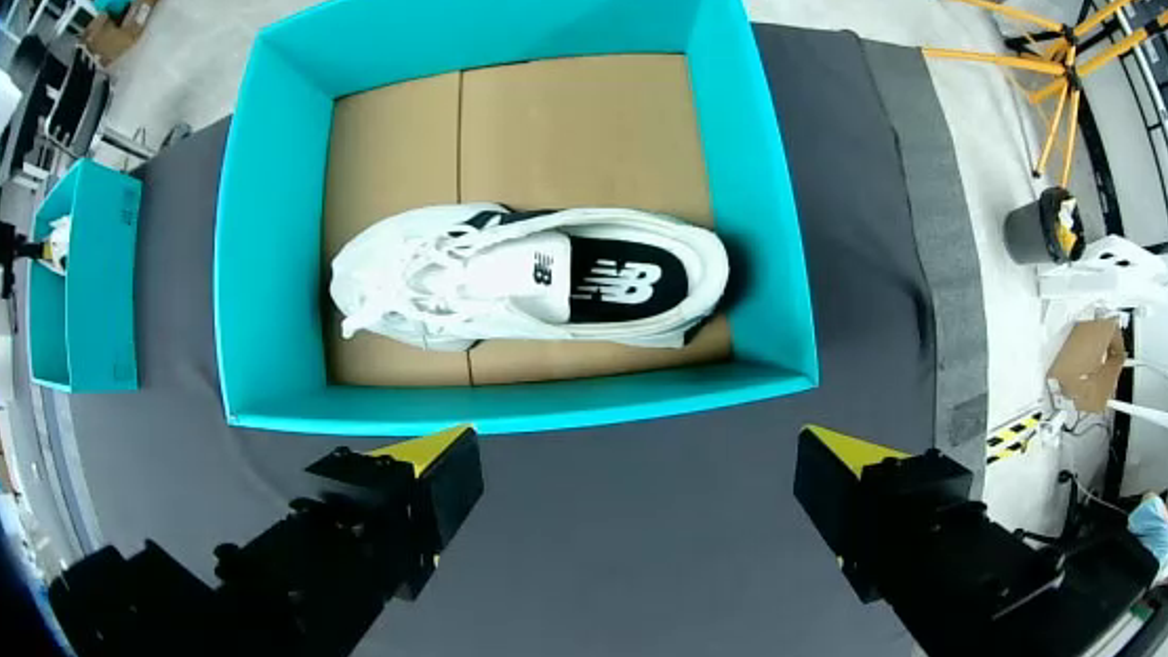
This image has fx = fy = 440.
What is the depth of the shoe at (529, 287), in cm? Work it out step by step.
True size ≈ 7.5 cm
Edge pixels: (529, 211), (529, 337)
Size in pixels = 337 - 211 = 126 px
Depth = focal length * true size / size in pixels = 440 * 7.5 / 126 = 26.2 cm
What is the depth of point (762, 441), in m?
0.35
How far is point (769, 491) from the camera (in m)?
0.34
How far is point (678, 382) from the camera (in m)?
0.27
